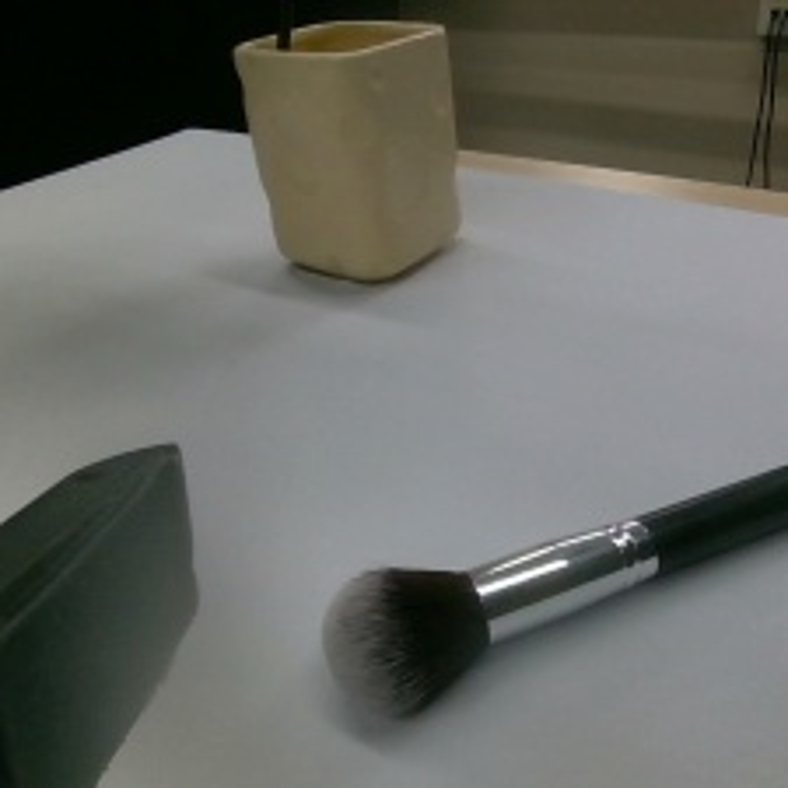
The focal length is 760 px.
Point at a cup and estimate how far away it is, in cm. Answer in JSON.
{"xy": [348, 96], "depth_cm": 32.5}
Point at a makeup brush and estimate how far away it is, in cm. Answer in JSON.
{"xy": [415, 621], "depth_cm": 17.9}
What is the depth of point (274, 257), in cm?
42.0
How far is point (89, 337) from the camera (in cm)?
35.4
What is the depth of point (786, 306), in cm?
33.9
